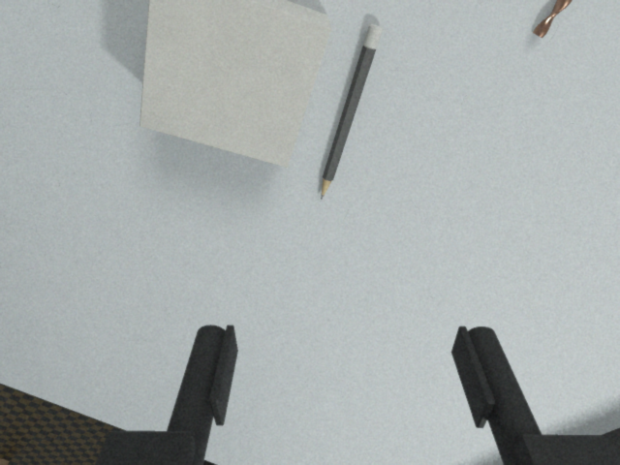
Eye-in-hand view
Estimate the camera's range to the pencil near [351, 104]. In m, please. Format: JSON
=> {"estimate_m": 0.317}
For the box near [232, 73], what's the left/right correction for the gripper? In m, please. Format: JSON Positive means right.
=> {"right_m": -0.064}
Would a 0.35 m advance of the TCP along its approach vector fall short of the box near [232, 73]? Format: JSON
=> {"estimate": false}
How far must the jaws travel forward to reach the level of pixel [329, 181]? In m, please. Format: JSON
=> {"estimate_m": 0.226}
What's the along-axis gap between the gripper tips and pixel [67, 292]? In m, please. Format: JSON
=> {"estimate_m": 0.230}
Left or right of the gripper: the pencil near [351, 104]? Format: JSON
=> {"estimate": "right"}
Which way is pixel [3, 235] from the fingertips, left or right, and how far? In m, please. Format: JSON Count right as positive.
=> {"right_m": -0.320}
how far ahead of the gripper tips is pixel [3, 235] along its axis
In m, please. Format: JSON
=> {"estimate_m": 0.228}
